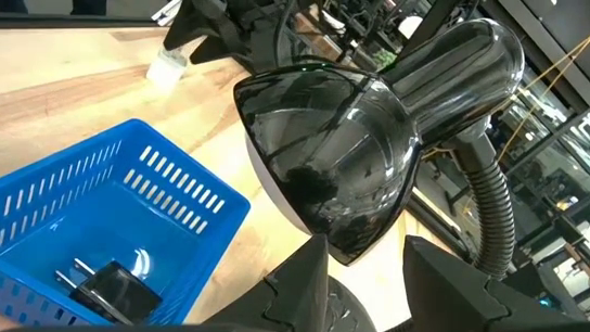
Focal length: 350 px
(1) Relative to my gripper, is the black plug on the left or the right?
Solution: Left
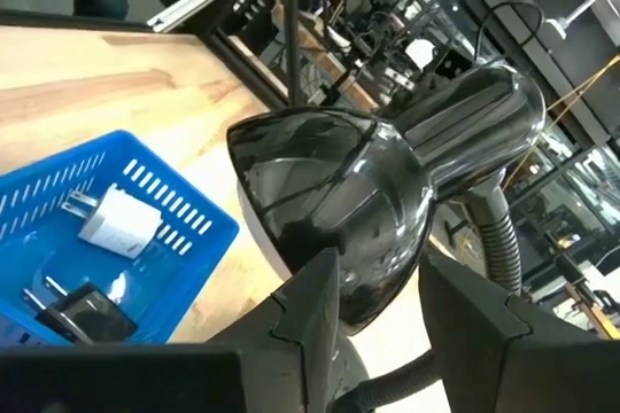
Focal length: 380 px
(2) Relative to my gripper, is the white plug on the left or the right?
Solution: Left
